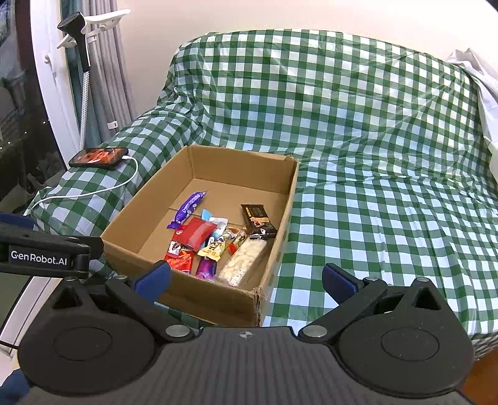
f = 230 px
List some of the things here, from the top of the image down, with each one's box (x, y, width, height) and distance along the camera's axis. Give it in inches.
1. grey curtain: [81, 0, 56, 141], 34.5 in
2. green checkered cloth: [32, 30, 466, 326], 24.1 in
3. cardboard box: [101, 145, 197, 181], 17.1 in
4. smartphone: [68, 147, 60, 22], 18.0 in
5. purple candy wrapper: [167, 191, 40, 39], 19.4 in
6. black snack package: [241, 204, 36, 36], 17.2 in
7. red snack packet: [177, 217, 40, 34], 16.8 in
8. red snack packet: [164, 225, 30, 48], 16.3 in
9. yellow candy wrapper: [198, 226, 43, 36], 15.4 in
10. clear bag of nuts: [214, 239, 54, 48], 14.4 in
11. purple candy wrapper: [196, 257, 21, 22], 15.5 in

